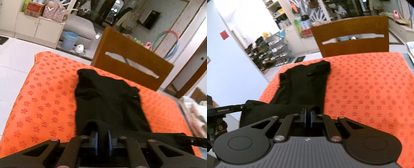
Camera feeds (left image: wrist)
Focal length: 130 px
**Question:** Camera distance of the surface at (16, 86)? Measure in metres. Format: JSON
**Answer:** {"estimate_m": 1.2}

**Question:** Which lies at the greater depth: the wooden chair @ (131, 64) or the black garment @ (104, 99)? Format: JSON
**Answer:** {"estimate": "wooden chair"}

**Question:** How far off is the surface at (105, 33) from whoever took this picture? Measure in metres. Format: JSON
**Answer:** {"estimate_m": 0.5}

